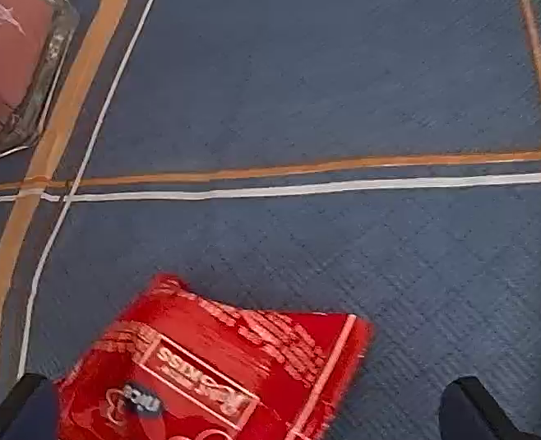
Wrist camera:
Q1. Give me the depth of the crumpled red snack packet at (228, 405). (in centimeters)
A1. 11.2 centimeters.

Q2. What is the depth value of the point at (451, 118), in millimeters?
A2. 158 millimeters.

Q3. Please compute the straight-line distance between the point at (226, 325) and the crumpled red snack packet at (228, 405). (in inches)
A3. 0.8 inches.

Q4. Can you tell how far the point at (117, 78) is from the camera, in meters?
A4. 0.239 meters.

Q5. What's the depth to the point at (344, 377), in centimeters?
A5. 13.0 centimeters.

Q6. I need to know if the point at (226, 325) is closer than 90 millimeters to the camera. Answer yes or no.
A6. No.

